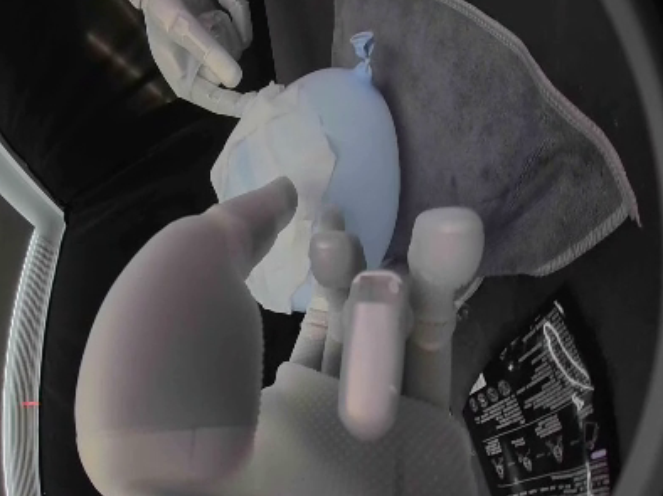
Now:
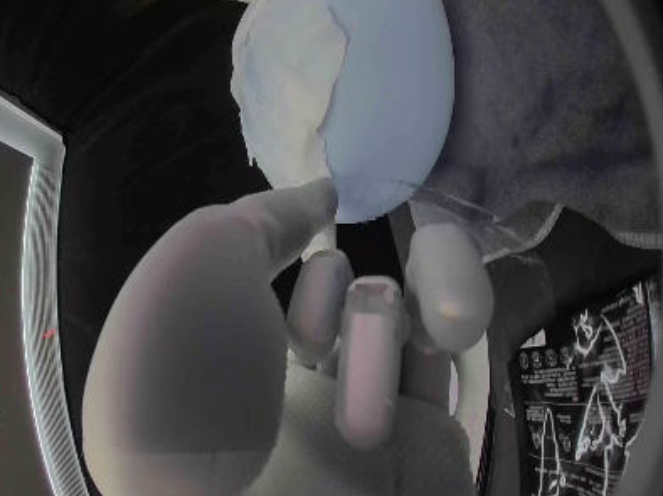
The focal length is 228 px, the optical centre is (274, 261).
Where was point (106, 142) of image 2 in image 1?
[104, 228]
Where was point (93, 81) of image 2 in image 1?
[97, 168]
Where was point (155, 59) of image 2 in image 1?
[155, 160]
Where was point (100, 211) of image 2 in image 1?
[91, 293]
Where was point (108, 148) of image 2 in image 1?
[105, 235]
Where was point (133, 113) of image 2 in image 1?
[131, 207]
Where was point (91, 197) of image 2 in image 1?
[84, 278]
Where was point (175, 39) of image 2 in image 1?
[174, 145]
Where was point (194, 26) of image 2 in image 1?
[191, 135]
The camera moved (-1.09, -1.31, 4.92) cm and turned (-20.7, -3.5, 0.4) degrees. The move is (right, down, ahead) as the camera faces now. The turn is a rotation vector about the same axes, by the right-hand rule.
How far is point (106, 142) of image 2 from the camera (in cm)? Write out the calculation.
Match in image 1: (104, 228)
Lens distortion: too large to triangulate
Estimated depth ≈ 86.3 cm
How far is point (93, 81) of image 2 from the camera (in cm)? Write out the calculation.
Match in image 1: (97, 168)
Lens distortion: too large to triangulate
Estimated depth ≈ 80.2 cm
